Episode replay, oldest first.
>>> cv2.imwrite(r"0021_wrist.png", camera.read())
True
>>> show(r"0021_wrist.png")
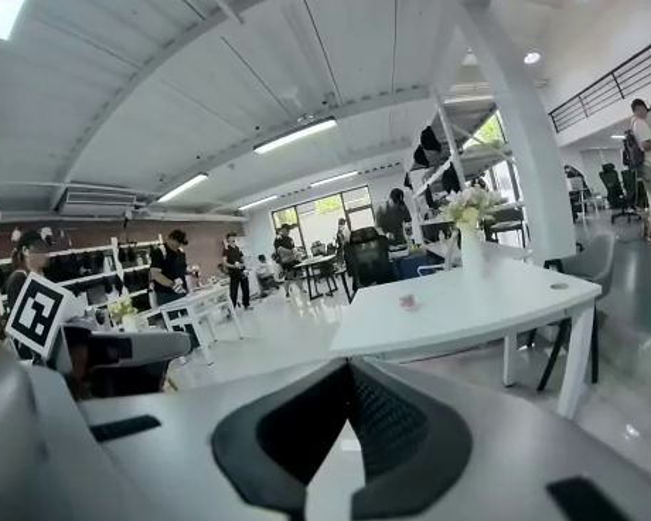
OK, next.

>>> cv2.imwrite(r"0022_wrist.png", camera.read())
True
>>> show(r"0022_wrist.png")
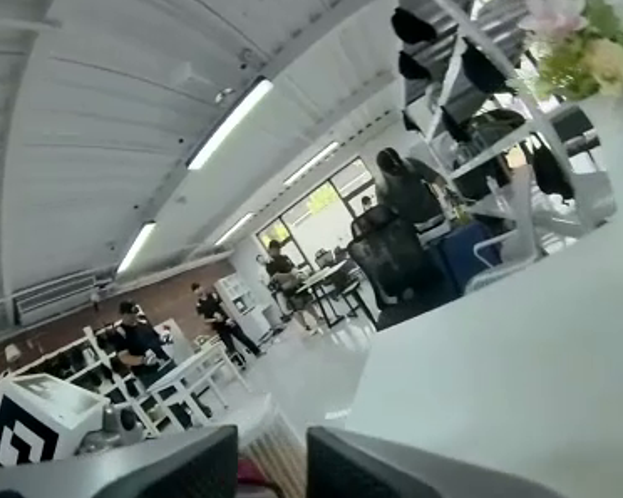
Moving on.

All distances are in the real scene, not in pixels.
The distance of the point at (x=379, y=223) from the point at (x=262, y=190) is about 296 cm.
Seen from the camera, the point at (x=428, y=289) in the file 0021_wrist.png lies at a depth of 79 cm.
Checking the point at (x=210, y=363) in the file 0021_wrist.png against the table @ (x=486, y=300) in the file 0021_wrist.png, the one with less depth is the table @ (x=486, y=300) in the file 0021_wrist.png.
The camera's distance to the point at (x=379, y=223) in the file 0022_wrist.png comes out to 181 cm.
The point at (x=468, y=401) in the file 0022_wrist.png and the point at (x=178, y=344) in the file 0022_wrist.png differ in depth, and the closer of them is the point at (x=468, y=401) in the file 0022_wrist.png.
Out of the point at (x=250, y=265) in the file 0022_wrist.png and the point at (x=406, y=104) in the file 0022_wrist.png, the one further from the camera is the point at (x=250, y=265) in the file 0022_wrist.png.
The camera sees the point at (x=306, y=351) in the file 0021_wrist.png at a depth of 218 cm.
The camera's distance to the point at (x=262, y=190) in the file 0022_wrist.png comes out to 434 cm.
